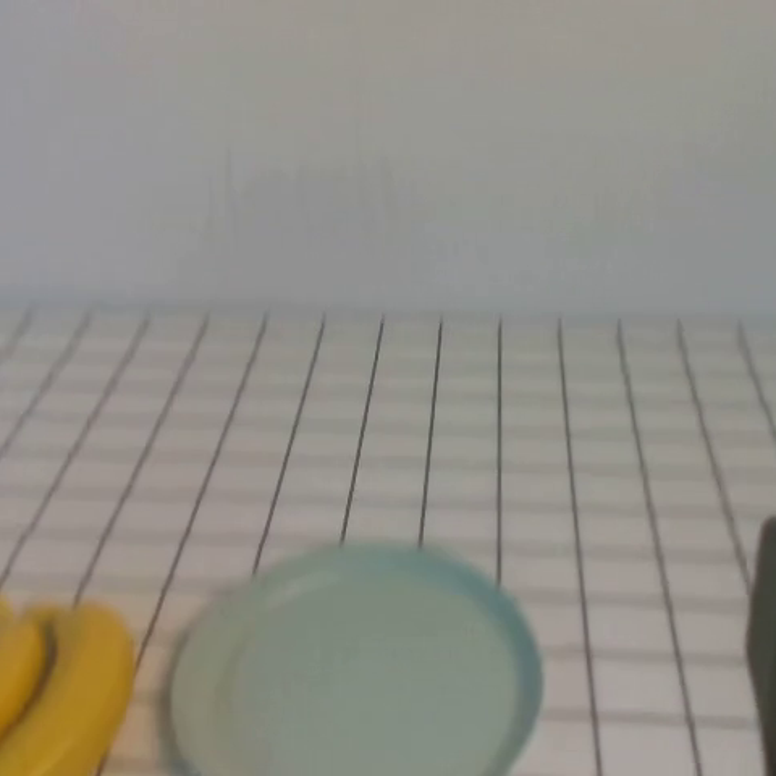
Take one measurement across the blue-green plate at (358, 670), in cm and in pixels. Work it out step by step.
Real span ≈ 18.6 cm
Opposite edges: (173, 659), (540, 659)
Span in pixels = 540 - 173 = 367 px
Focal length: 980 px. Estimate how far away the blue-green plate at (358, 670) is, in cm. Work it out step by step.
Depth = focal length × real span / span in pixels = 980 × 18.6 / 367 = 49.7 cm
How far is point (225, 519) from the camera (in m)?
0.605
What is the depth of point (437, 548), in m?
0.587
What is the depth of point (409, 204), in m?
0.728
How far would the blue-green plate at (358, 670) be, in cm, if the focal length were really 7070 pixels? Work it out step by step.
Depth = focal length × real span / span in pixels = 7070 × 18.6 / 367 = 358.3 cm
